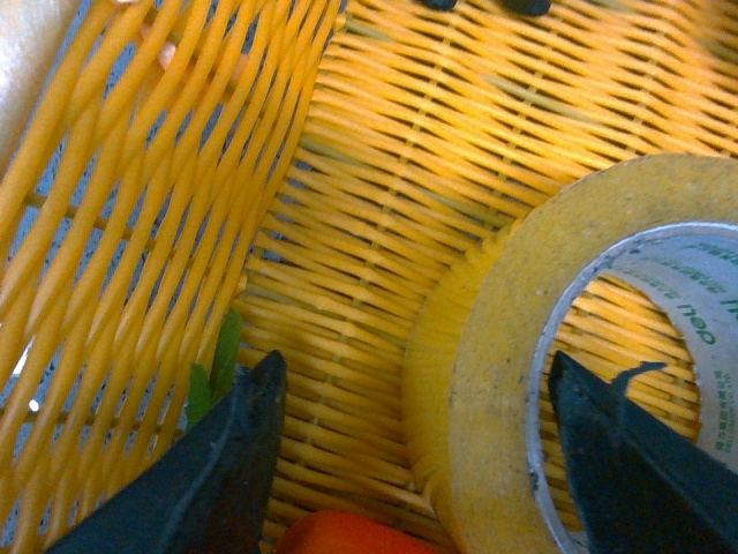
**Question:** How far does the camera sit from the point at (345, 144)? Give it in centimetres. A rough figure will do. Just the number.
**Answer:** 14

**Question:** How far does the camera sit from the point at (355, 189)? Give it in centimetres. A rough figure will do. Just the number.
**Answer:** 14

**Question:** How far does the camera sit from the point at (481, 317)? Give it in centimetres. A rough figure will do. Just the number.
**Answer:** 9

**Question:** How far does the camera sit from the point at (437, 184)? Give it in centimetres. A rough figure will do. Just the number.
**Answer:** 14

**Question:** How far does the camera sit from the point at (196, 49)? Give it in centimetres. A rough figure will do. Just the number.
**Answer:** 10

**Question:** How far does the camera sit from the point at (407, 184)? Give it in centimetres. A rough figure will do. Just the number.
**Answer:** 14

